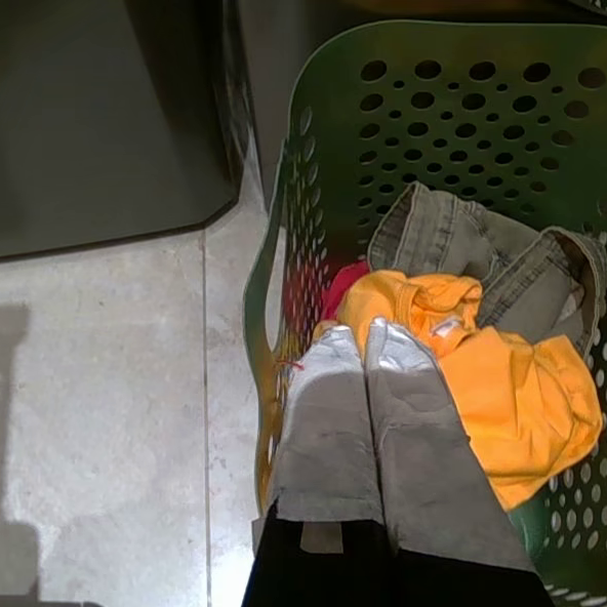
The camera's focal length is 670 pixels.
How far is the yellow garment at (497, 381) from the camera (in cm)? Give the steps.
Real size ≈ 20.3 cm
Edge pixels: (397, 272), (572, 463)
Size in the image = √((572 - 397)² + (463 - 272)²) = 259 px
Depth = focal length · real size / size in the image = 670 · 20.3 / 259 = 52.5 cm
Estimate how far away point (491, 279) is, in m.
0.575
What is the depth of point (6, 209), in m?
0.640
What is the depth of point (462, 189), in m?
0.598
